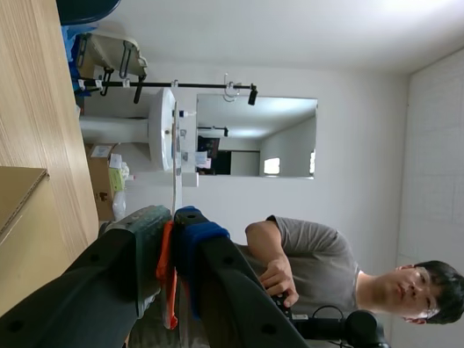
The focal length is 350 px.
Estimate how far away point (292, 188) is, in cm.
254.1
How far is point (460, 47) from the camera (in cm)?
198.3
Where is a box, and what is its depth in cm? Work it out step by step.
Position in the image: (97, 153)
Edges: (100, 144), (100, 221)
Size in pixels = 221 - 144 = 77 px
Actual size: about 48.9 cm
Distance = focal length * actual size / size in pixels = 350 * 48.9 / 77 = 222.3 cm
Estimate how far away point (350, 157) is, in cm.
250.3
